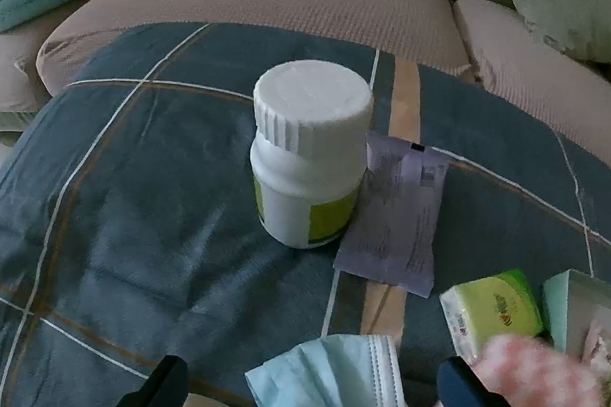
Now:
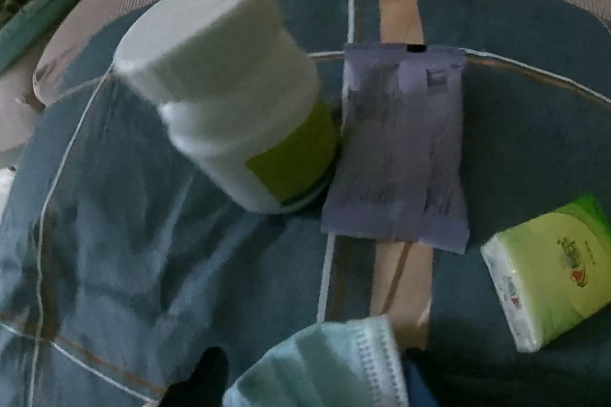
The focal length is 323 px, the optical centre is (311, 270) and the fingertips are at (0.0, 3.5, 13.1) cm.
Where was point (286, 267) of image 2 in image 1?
[301, 289]
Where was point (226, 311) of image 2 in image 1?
[249, 316]
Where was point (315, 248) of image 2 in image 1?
[324, 279]
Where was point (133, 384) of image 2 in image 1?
[148, 367]
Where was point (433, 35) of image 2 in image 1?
[427, 137]
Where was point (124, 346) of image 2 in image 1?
[139, 333]
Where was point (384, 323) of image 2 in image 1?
[389, 338]
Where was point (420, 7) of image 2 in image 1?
[421, 111]
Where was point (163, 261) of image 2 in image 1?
[195, 266]
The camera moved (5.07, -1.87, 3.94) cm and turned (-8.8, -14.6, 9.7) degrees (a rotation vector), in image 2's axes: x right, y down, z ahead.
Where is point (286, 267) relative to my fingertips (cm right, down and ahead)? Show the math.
Same point in image 1: (301, 289)
Lens distortion: small
Corrected for the turn = (301, 289) rotated by (8.8, 14.6, -9.7) degrees = (384, 233)
Disparity in x = 384 - 286 = 98 px
Pixels from centre = 384 - 311 = 73 px
Depth = (focal length × move right - pixels from centre × move ahead) / disparity = (323 × 5.07 - 73 × 3.94) / 98 = (1637.61 - 287.62) / 98 = 1349.99 / 98 = 13.8 cm
Right of the camera = (x - centre x) × depth / focal length = (286 - 311) × 13.8 / 323 = -1.1 cm
Down from the camera = (y - centre y) × depth / focal length = (267 - 270) × 13.8 / 323 = -0.1 cm
Offset = (right, down, depth) - fingertips = (-1.1, -0.1, 13.8) - (0.0, 3.5, 13.1) = (-1.1, -3.6, 0.7) cm
Between the fingers? no
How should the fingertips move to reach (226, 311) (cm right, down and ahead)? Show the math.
Same point in image 1: (249, 316)
Lens distortion: small
Corrected for the turn = (249, 316) rotated by (8.8, 14.6, -9.7) degrees = (336, 268)
Disparity in x = 336 - 226 = 110 px
Pixels from centre = 336 - 311 = 25 px
Depth = (focal length × move right - pixels from centre × move ahead) / disparity = (323 × 5.07 - 25 × 3.94) / 110 = (1637.61 - 98.5) / 110 = 1539.11 / 110 = 14.0 cm
Right of the camera = (x - centre x) × depth / focal length = (226 - 311) × 14.0 / 323 = -3.7 cm
Down from the camera = (y - centre y) × depth / focal length = (311 - 270) × 14.0 / 323 = 1.8 cm
Offset = (right, down, depth) - fingertips = (-3.7, 1.8, 14.0) - (0.0, 3.5, 13.1) = (-3.7, -1.7, 0.9) cm
Between the fingers? maybe
